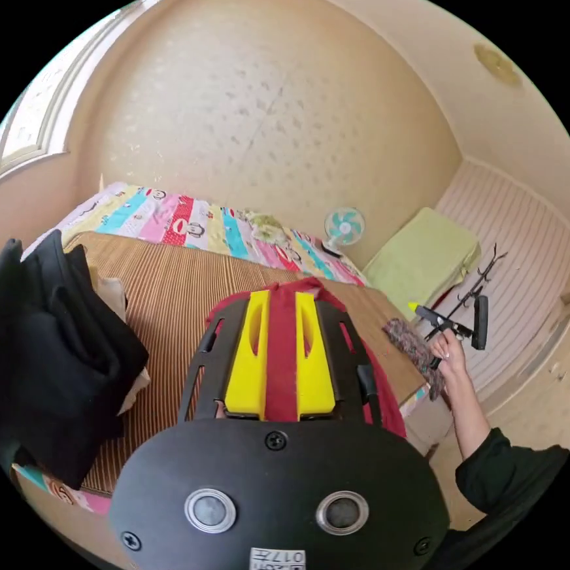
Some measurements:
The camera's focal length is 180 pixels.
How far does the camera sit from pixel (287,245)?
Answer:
The camera is 1.30 metres from pixel (287,245).
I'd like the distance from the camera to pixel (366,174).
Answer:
Depth: 1.53 metres.
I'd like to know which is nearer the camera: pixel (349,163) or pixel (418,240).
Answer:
Pixel (349,163) is nearer the lens.
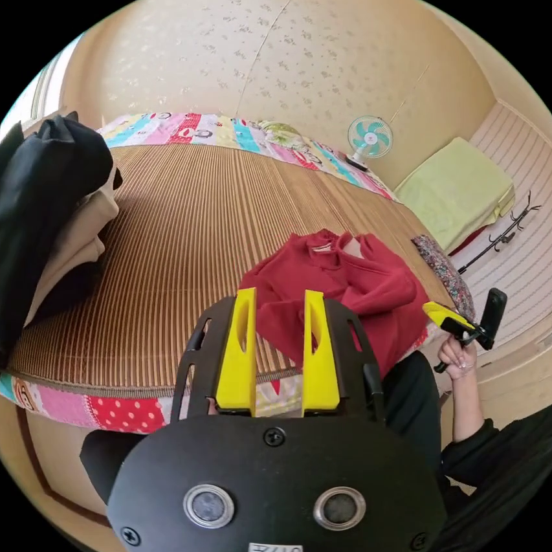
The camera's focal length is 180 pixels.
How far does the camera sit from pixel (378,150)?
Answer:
The camera is 1.12 metres from pixel (378,150).
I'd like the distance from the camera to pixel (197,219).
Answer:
Depth: 0.36 metres.
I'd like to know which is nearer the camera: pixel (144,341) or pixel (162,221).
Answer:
Pixel (144,341) is nearer the lens.
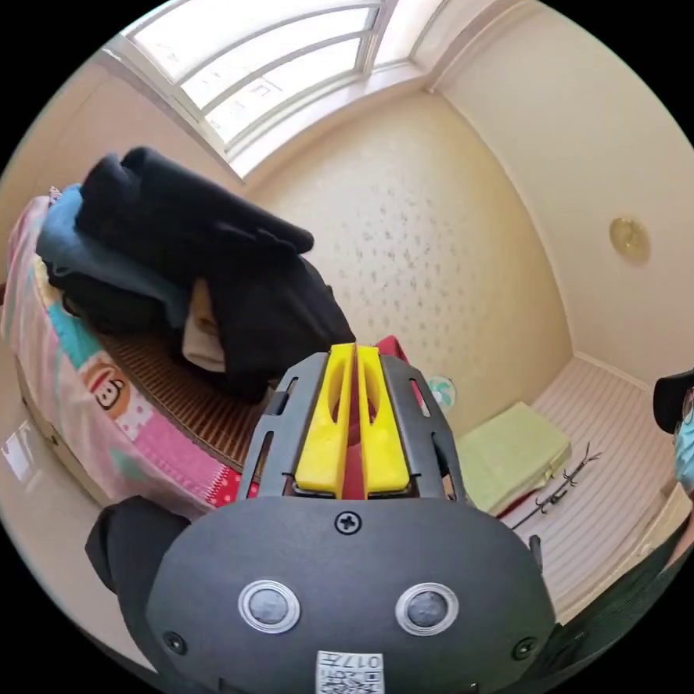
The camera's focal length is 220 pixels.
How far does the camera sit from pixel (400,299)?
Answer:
The camera is 1.75 metres from pixel (400,299).
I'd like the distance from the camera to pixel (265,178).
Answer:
Depth: 1.43 metres.
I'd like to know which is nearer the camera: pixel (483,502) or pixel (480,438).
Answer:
Pixel (483,502) is nearer the lens.
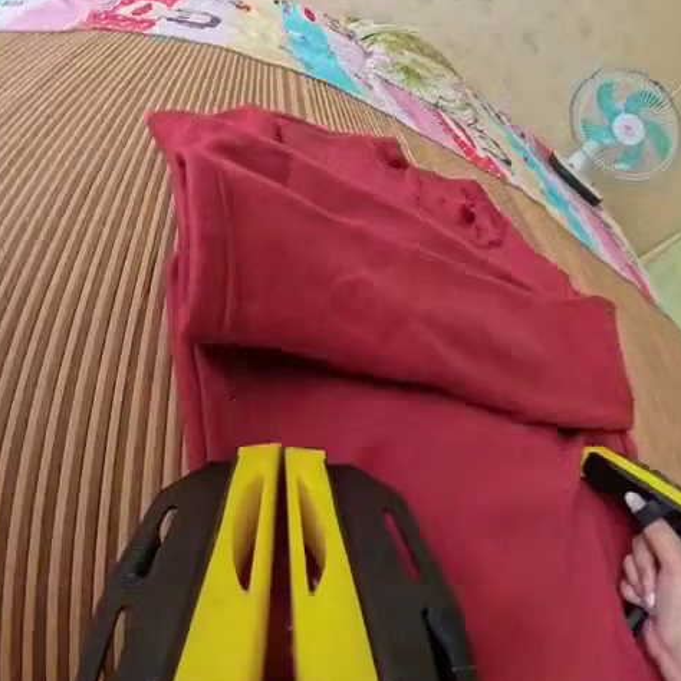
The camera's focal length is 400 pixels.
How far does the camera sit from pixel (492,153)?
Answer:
The camera is 0.82 metres from pixel (492,153).
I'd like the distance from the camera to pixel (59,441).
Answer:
Depth: 0.13 metres.
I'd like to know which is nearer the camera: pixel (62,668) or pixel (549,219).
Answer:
Pixel (62,668) is nearer the lens.
